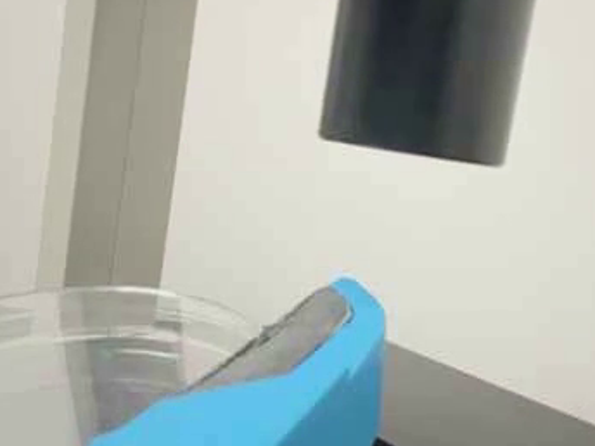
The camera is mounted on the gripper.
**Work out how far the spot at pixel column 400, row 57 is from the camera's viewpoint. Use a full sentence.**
The distance between the camera and the spot at pixel column 400, row 57 comes out to 14.0 cm.

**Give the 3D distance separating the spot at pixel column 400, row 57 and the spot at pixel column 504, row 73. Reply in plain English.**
Straight-line distance, the spot at pixel column 400, row 57 to the spot at pixel column 504, row 73: 2.1 cm.

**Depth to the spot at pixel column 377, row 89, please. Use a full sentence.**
The z-distance from the camera to the spot at pixel column 377, row 89 is 14.2 cm.

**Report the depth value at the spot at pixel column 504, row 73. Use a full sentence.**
The spot at pixel column 504, row 73 lies at roughly 14.4 cm from the camera.

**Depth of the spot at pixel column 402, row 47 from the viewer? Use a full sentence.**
Seen from the camera, the spot at pixel column 402, row 47 lies at a depth of 14.0 cm.

